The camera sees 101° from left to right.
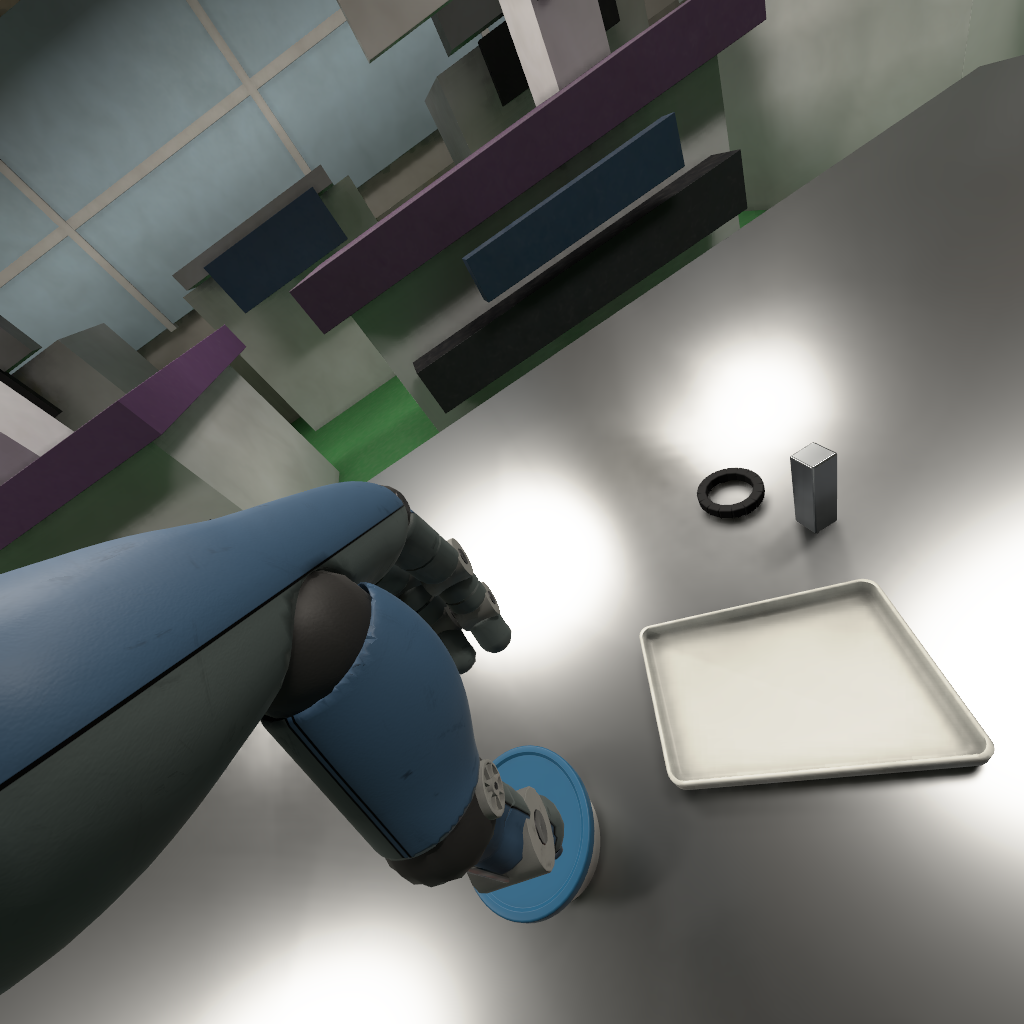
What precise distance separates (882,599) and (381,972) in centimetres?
48.9

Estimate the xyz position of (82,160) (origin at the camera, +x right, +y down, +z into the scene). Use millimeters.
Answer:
(-3897, -3190, 3792)

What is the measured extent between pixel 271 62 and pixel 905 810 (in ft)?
19.85

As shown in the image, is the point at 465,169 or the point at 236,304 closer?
the point at 465,169

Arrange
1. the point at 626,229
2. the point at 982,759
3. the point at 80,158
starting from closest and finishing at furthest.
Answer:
the point at 982,759, the point at 626,229, the point at 80,158

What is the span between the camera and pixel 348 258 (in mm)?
1576

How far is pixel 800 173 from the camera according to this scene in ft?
8.15

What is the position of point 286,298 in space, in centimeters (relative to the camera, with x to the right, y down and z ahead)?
(-210.1, -199.0, 389.5)

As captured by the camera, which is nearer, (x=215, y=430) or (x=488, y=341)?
(x=488, y=341)

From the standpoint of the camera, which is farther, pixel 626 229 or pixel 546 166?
pixel 626 229

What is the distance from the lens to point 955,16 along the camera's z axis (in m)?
1.61

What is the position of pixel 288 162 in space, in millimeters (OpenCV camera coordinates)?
(-2238, -3499, 4184)

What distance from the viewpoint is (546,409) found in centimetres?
79.5

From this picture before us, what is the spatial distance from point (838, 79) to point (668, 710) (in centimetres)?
321.4

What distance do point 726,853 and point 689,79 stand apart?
248.0 centimetres

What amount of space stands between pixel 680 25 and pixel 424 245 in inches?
46.44

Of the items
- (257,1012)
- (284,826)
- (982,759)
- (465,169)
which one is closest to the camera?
(982,759)

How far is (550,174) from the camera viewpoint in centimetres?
171.7

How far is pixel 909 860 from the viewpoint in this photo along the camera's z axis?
24.4cm

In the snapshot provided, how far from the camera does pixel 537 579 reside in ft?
1.72

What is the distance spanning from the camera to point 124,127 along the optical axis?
3759mm

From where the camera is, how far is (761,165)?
2.67 metres

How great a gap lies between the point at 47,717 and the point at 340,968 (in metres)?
0.46
